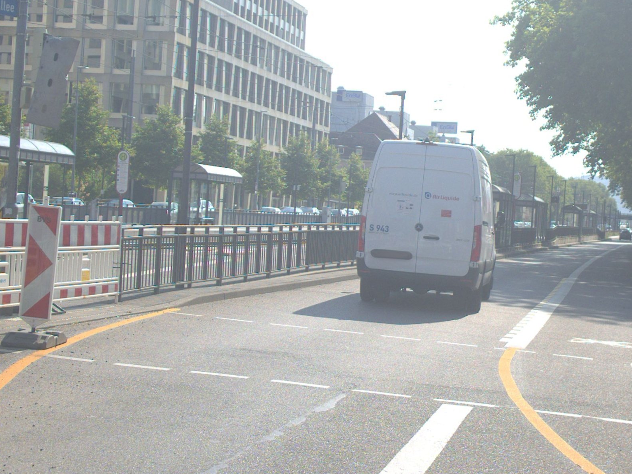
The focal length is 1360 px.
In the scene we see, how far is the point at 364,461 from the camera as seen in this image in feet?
27.3

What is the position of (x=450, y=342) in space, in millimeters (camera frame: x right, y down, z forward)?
(1594, 1239, 16179)

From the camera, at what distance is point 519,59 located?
52.8m

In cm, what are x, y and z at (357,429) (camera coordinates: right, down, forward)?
(29, 132, 942)

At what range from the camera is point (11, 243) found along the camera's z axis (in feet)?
45.6

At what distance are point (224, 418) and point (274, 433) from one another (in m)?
0.56

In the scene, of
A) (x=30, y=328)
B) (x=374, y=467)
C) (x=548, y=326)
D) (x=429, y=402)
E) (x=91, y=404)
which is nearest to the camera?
(x=374, y=467)

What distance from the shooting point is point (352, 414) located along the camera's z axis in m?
10.0

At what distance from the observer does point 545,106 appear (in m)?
51.6

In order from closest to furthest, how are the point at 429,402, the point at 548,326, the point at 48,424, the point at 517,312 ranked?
the point at 48,424 → the point at 429,402 → the point at 548,326 → the point at 517,312

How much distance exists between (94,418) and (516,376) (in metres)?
5.47

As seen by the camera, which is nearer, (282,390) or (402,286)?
(282,390)

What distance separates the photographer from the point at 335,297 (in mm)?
21851

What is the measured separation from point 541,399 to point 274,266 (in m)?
12.9

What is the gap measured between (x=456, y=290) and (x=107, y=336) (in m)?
9.40

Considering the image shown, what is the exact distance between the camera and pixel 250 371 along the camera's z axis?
11919mm

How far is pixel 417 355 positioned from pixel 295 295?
708cm

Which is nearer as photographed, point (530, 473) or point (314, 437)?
point (530, 473)

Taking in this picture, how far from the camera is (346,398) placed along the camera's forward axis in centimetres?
1075

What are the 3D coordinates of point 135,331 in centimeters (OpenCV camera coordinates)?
(-189, 99, 1431)

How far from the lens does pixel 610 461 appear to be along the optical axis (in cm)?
889

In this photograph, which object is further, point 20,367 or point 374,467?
point 20,367

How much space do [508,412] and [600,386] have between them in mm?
2808
